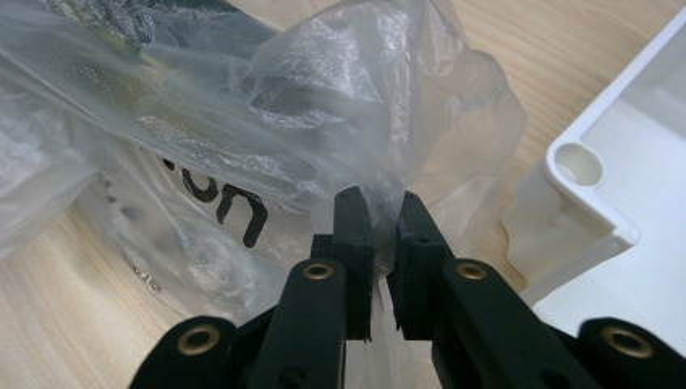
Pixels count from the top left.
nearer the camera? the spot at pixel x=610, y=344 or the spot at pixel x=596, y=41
spot at pixel x=610, y=344
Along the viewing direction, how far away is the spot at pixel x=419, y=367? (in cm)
16.0
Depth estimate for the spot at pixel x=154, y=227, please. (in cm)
16.9
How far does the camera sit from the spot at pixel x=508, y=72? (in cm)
23.3
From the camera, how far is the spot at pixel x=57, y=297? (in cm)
16.0
